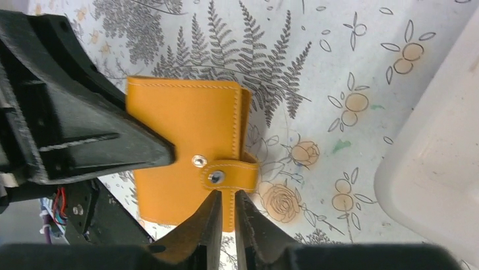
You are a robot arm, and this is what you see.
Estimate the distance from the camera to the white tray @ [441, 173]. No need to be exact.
0.14 metres
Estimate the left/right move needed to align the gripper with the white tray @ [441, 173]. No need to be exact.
Right: 0.11 metres
